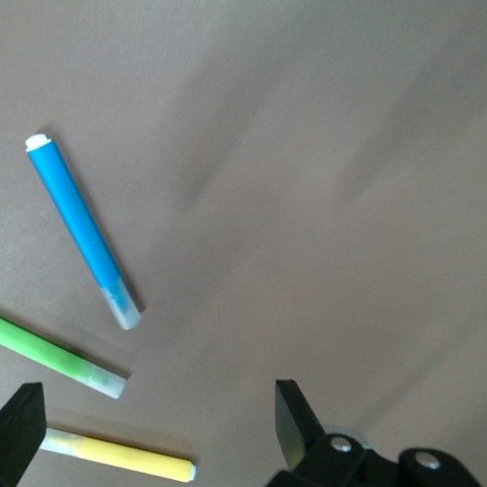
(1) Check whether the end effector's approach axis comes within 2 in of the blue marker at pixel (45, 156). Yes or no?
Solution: no
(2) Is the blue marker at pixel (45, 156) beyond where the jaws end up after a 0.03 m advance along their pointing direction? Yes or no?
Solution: yes
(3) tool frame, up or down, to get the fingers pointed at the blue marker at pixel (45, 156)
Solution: up
